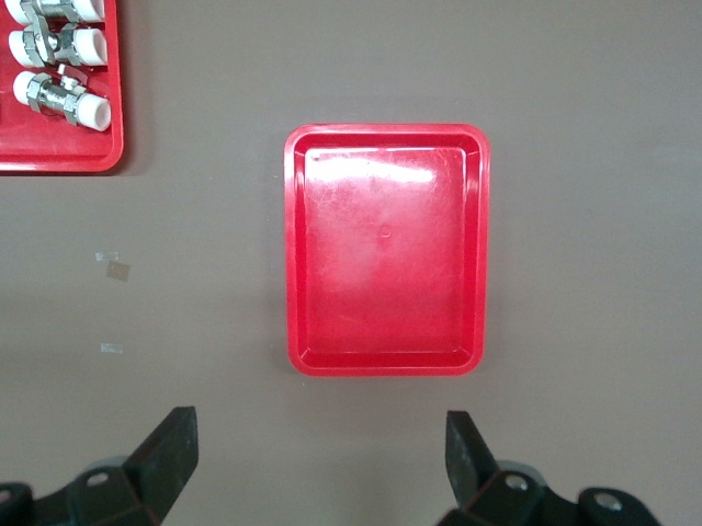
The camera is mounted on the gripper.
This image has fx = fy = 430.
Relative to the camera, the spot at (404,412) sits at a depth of 612 millimetres.
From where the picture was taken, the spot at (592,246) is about 584 millimetres away.
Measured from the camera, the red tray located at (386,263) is 587 millimetres away.
